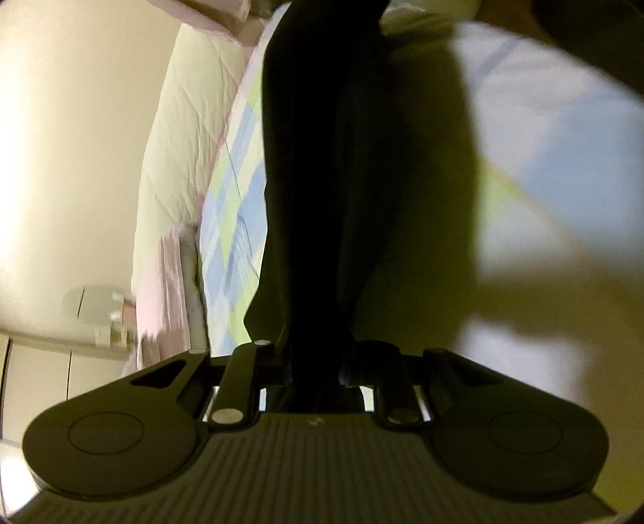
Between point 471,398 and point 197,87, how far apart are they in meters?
1.005

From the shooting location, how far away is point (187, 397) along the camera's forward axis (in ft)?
0.230

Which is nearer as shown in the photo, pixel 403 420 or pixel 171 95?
pixel 403 420

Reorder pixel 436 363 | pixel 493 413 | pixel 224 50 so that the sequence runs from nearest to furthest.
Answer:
1. pixel 493 413
2. pixel 436 363
3. pixel 224 50

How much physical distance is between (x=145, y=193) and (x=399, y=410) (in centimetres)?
119.5

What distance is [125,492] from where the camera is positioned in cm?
3.4

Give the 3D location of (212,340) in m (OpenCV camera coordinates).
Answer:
(-0.289, 0.189, 0.751)

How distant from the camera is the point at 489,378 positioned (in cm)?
7.4

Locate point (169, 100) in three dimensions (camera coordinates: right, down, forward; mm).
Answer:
(-493, -549, 774)

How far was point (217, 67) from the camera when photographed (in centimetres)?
72.0

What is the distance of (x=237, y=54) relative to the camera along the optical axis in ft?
2.305

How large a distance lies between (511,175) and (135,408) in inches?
7.46

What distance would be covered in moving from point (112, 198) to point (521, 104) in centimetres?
142.0

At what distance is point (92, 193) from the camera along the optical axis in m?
1.013

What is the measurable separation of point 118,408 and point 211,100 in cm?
97.0

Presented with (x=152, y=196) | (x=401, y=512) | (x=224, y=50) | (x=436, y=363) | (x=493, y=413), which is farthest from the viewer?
(x=152, y=196)

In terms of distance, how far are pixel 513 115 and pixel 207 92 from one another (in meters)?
0.914

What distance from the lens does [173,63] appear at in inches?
27.37

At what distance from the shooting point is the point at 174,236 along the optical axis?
39.74 inches

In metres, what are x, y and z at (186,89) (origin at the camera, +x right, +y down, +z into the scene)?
(-0.423, -0.565, 0.755)

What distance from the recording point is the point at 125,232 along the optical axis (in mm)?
1205

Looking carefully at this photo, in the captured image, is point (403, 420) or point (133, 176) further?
point (133, 176)
